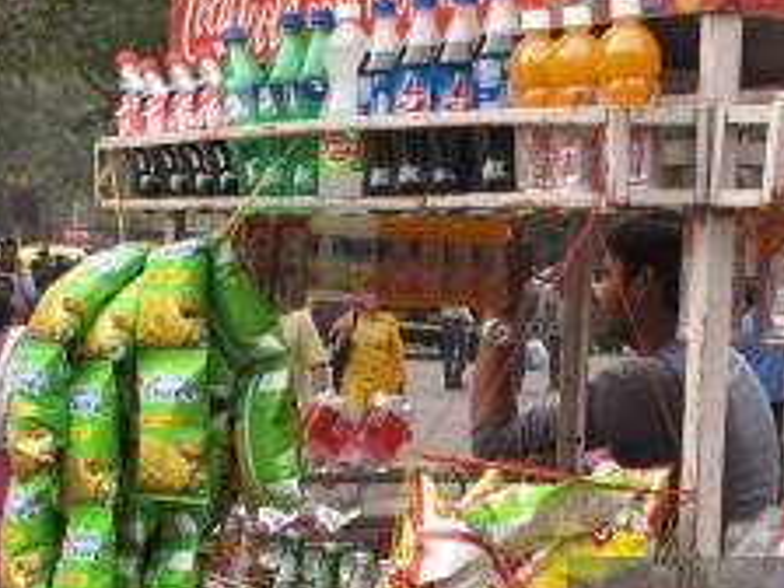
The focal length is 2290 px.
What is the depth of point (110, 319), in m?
4.215
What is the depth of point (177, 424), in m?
4.137
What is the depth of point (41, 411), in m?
4.230
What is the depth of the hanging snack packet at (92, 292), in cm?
427.0
